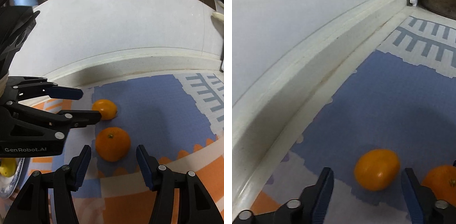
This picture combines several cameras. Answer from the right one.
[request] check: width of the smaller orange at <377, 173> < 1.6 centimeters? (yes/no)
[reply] No
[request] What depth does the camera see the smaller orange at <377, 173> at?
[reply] 12.5 centimeters
